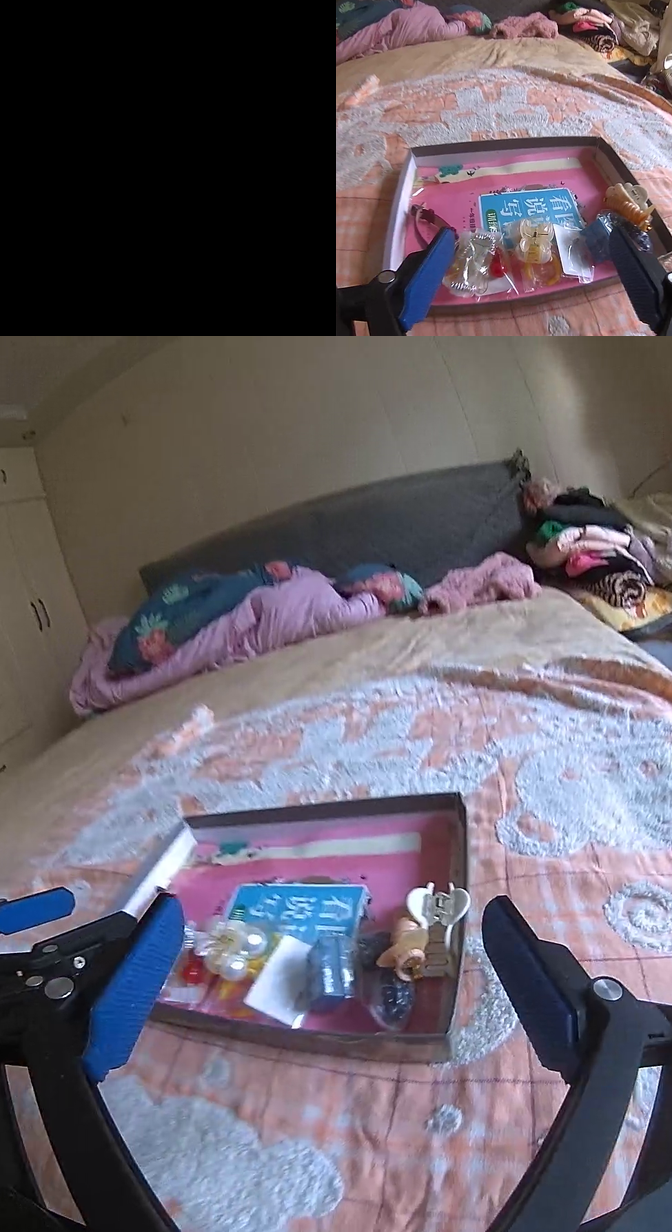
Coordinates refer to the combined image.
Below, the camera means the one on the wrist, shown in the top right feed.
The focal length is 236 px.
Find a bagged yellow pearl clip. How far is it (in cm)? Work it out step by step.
Location: (535, 246)
Endpoints: (520, 239), (551, 242)
Size in pixels = sqrt((551 - 520)**2 + (242 - 239)**2) = 31 px
Real size ~ 2.9 cm
Depth = focal length * real size / size in pixels = 236 * 2.9 / 31 = 22.1 cm
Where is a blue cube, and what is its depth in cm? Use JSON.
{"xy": [598, 239], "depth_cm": 22.8}
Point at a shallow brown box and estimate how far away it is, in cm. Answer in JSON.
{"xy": [508, 146], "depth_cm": 34.8}
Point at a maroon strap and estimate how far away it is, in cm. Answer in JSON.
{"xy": [428, 220], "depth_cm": 25.4}
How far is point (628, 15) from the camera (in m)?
1.380
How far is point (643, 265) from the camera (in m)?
0.076
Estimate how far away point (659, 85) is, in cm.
134.6
